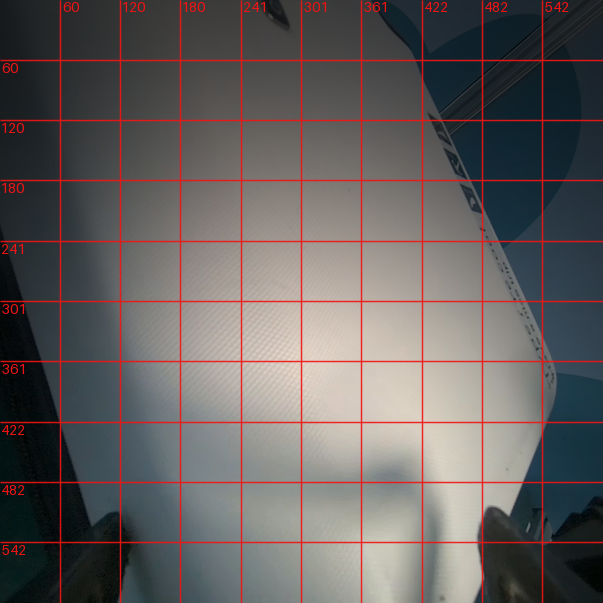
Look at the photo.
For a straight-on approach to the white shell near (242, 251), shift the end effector 0.6 inches to the left and 2.3 inches up.
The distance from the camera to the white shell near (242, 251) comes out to 3.7 inches.
